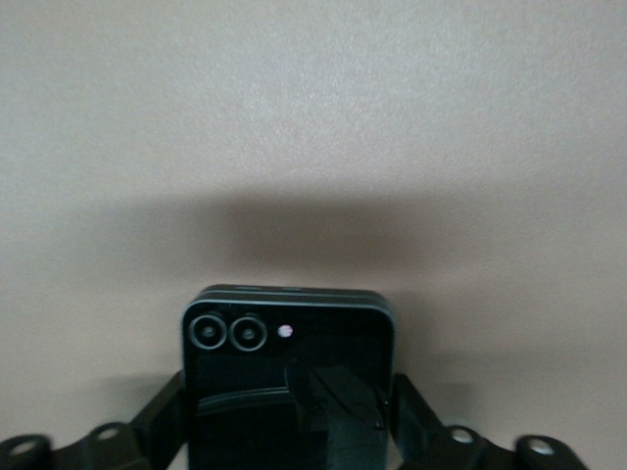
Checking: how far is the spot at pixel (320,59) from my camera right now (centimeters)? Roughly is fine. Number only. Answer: 12
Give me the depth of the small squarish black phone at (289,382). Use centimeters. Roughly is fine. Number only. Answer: 13
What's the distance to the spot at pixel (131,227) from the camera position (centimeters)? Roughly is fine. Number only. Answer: 14
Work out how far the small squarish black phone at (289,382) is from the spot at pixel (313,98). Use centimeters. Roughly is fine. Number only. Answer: 10
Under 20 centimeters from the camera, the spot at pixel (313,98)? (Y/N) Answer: Y.
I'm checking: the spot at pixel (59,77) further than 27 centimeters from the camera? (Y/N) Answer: N.
